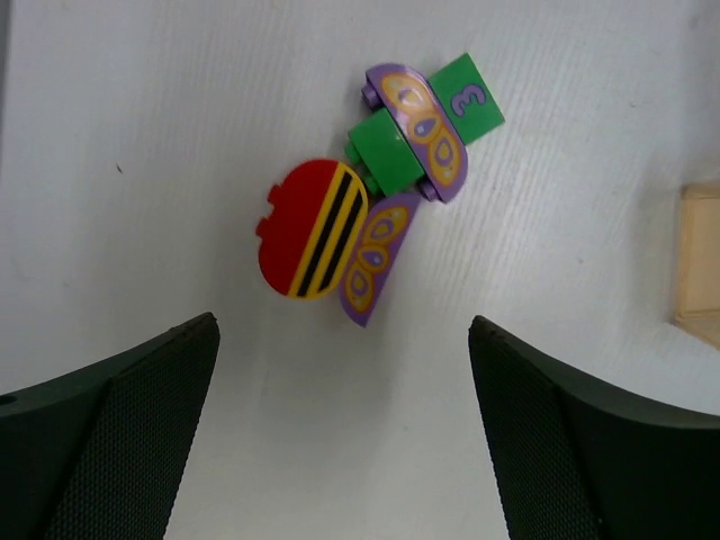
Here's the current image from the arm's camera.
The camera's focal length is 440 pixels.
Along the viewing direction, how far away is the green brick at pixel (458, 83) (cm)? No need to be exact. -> 18 cm
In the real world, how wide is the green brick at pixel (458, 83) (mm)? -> 19 mm
